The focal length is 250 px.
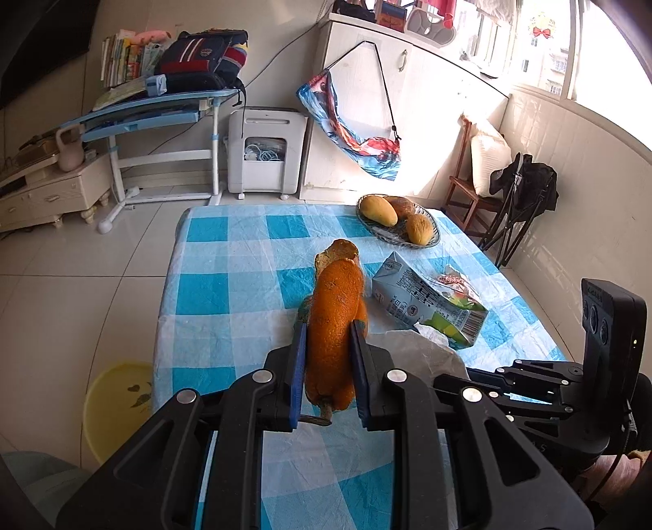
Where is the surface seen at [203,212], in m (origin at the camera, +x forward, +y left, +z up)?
(0.338, 0.180, 0.078)

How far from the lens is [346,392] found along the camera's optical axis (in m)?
0.100

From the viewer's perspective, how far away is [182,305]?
218mm

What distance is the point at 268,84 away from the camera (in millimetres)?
1041

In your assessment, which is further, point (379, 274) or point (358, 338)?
point (379, 274)

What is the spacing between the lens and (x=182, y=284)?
0.779 ft

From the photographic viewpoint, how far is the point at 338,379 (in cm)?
10.1

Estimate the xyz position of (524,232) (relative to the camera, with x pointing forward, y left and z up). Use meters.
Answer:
(1.047, -1.095, 0.177)

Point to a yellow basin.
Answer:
(118, 404)

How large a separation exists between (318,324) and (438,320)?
6.32 inches

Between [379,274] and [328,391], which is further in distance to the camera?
[379,274]

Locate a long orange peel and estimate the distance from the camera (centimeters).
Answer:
(332,326), 11.4 centimeters

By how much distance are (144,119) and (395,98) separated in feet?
3.630

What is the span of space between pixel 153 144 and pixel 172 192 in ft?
1.046

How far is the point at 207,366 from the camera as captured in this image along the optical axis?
18.2 centimetres

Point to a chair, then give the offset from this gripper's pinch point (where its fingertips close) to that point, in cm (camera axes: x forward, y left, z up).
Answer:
(468, 185), offset (112.8, -84.8, 49.9)

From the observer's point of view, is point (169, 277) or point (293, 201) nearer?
point (169, 277)

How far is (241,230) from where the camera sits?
327 millimetres

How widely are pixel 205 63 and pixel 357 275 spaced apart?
0.931 meters

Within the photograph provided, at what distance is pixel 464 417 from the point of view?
56mm
